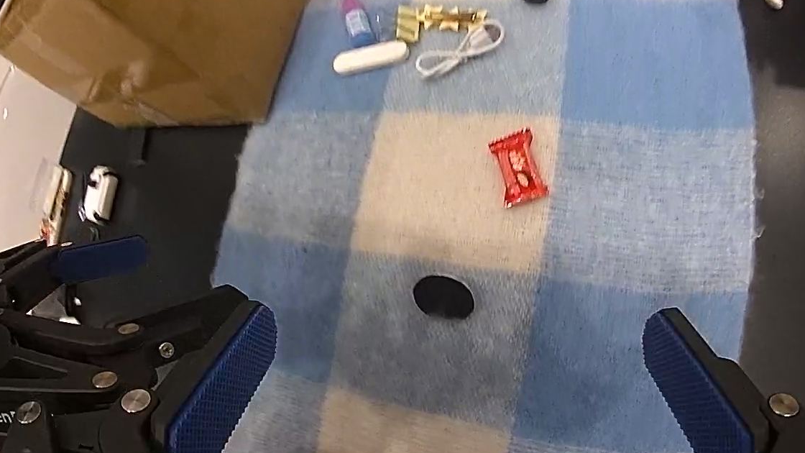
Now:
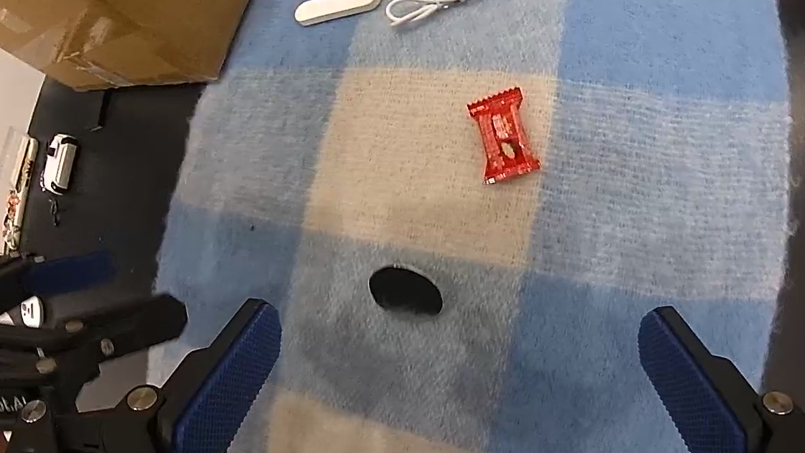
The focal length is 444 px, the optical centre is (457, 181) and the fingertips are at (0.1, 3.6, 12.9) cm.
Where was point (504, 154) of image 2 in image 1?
[519, 182]
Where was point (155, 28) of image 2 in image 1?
[211, 76]
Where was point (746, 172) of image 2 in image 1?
[717, 188]
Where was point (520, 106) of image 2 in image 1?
[530, 144]
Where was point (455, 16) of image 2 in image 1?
[474, 68]
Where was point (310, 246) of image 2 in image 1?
[358, 264]
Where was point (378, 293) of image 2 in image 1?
[419, 300]
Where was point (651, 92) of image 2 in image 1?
[637, 127]
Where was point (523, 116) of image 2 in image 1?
[534, 151]
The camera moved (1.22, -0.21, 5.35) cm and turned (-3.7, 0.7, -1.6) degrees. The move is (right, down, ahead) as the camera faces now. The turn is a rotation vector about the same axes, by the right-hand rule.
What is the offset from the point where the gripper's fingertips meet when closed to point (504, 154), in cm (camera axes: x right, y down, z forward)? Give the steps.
In image 1: (519, 182)
Lens distortion: too large to triangulate
Depth ≈ 21.8 cm
Right of the camera = (x - centre x) × depth / focal length = (504 - 457) × 21.8 / 444 = 2.3 cm
Down from the camera = (y - centre y) × depth / focal length = (154 - 181) × 21.8 / 444 = -1.3 cm
From the fingertips = (right, down, depth) - fingertips = (2.3, -1.3, 21.8) - (0.1, 3.6, 12.9) = (2.2, -4.9, 8.9) cm
Is that point where the fingertips would close? no
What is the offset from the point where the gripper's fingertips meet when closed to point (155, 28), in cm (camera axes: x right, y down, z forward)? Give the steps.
In image 1: (211, 76)
Lens distortion: too large to triangulate
Depth ≈ 22.5 cm
Right of the camera ≈ -19.5 cm
Down from the camera ≈ -9.9 cm
From the fingertips = (right, down, depth) - fingertips = (-19.5, -9.9, 22.5) - (0.1, 3.6, 12.9) = (-19.6, -13.5, 9.6) cm
Is that point where the fingertips would close? no
